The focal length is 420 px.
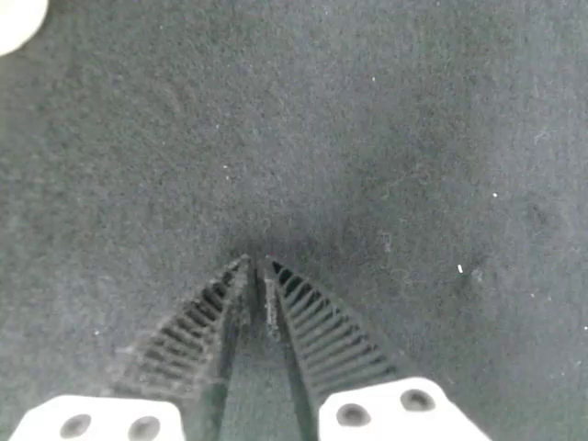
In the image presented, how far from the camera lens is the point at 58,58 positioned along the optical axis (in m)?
0.120

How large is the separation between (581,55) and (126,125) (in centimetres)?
16.3

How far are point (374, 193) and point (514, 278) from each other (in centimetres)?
6.3

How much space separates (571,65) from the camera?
154 mm

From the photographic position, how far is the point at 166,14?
0.123m

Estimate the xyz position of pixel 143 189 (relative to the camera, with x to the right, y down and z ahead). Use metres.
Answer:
(-0.044, -0.007, 0.126)

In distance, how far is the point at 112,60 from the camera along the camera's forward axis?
122 mm

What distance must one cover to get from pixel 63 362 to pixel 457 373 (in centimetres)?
13.0

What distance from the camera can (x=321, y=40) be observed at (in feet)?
0.440

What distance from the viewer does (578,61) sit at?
0.155m

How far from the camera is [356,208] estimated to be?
0.140 meters

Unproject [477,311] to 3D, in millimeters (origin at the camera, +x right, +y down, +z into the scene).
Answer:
(68, 35, 151)

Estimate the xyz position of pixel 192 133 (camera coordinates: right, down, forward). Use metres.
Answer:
(-0.029, -0.025, 0.128)

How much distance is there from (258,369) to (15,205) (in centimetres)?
8.7

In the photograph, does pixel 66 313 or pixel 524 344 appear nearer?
pixel 66 313

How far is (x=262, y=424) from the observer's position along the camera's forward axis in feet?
0.442

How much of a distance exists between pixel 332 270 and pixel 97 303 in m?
0.073

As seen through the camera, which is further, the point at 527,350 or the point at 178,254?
the point at 527,350

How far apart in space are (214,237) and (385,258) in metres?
0.058

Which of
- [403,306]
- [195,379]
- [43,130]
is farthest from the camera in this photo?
[403,306]

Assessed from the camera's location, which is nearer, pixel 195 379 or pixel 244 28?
pixel 195 379

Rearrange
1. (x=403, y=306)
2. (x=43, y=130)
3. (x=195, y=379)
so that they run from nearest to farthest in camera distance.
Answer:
(x=195, y=379) → (x=43, y=130) → (x=403, y=306)

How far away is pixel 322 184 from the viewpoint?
0.137 meters
